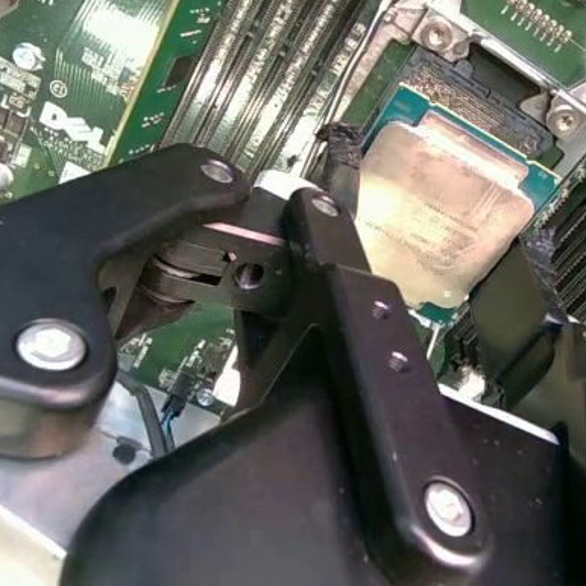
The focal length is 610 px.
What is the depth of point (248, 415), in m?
0.070
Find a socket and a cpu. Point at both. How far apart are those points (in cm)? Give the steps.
Socket: at (483, 88), depth ≈ 17.8 cm
Cpu: at (445, 201), depth ≈ 14.2 cm
Difference across the image ≈ 4.0 cm
Depth difference = 17.8 − 14.2 = 3.6 cm
Distance = √(difference across the image² + depth difference²) = √(4.0² + 3.6²) = 5.4 cm
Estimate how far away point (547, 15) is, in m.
0.169
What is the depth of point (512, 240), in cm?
15.0
